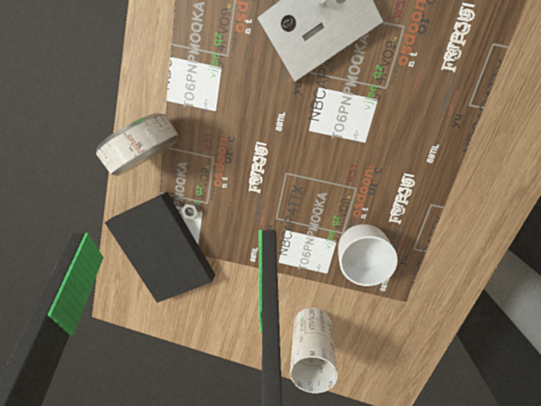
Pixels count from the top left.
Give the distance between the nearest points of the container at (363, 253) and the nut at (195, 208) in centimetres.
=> approximately 18.4 cm
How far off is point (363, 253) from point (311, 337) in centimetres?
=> approximately 12.4 cm
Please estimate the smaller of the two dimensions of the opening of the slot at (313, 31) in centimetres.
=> approximately 0.6 cm
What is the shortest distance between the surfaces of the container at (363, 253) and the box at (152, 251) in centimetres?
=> approximately 17.2 cm
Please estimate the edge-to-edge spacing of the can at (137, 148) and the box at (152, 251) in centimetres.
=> approximately 4.4 cm
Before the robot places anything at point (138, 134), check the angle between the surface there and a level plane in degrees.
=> approximately 35 degrees
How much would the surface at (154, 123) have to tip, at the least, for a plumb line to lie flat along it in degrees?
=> approximately 25 degrees
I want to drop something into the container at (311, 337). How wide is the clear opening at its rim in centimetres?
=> approximately 5.3 cm
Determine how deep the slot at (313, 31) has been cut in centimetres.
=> approximately 1.0 cm
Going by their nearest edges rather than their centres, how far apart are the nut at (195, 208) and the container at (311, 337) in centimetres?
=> approximately 19.8 cm
